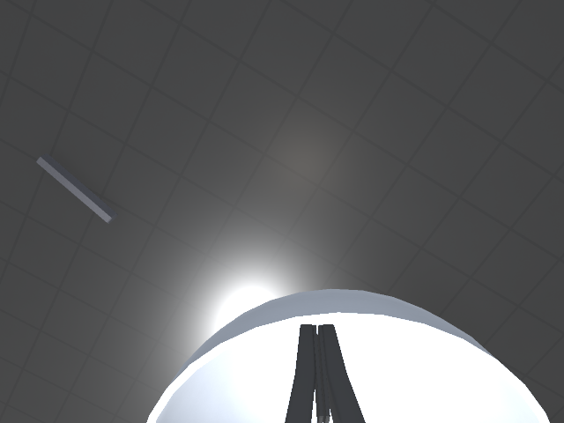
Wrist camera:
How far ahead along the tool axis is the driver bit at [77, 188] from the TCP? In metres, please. The driver bit at [77, 188] is 0.075 m ahead.
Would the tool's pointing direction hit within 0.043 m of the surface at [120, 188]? No
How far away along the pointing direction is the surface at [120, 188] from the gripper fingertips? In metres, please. 0.080 m from the fingertips.
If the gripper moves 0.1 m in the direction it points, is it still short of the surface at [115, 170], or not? No
